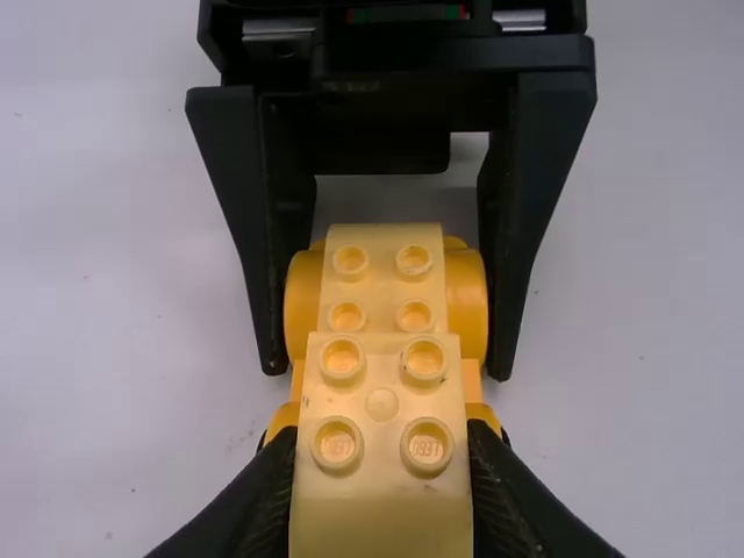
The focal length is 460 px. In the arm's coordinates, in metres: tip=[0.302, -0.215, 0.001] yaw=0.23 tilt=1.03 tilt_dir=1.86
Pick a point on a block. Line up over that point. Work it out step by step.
Block: at (381, 516)
Where the gripper would land: (384, 448)
Gap right in the image ≈ 0.001 m
Gap up in the image ≈ -0.015 m
Image right, in the arm's axes = (cos(yaw), sin(yaw)) = (cos(0.23), sin(0.23)) = (0.974, 0.228)
Image up, in the arm's axes = (-sin(yaw), cos(yaw)) = (-0.228, 0.974)
Move = gap right · image right + gap up · image up = 0.001 · (0.974, 0.228) + (-0.015) · (-0.228, 0.974) = (0.004, -0.014) m
Target = tip + move = (0.302, -0.215) + (0.004, -0.014) = (0.306, -0.229) m
Distance to move = √(0.004² + (-0.014)²) = 0.015 m
Lined up before moving (within 0.02 m)? 0.015 < 0.02, so yes
